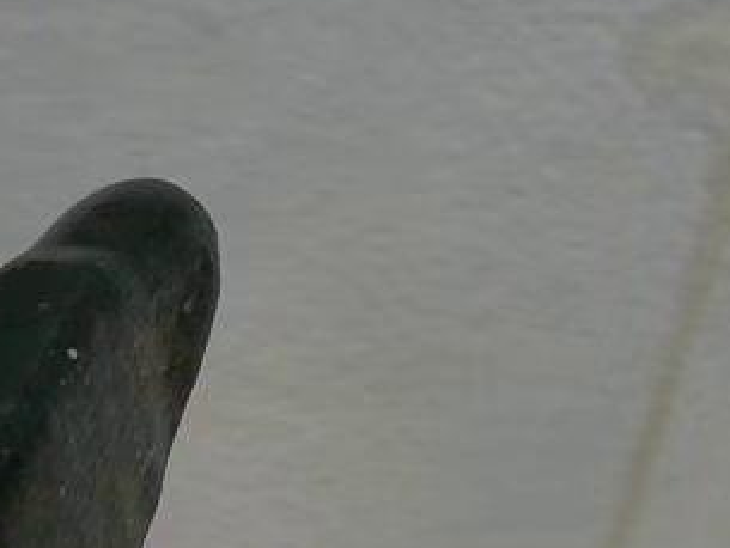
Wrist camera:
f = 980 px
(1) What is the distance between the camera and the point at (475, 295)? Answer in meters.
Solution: That's 0.223 m.
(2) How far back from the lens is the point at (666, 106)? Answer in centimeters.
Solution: Estimated at 20.4 cm.
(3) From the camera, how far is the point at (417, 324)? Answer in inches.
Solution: The point at (417, 324) sits about 8.8 in away.
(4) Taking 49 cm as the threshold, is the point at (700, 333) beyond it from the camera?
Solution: no
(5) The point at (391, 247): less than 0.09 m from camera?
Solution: no
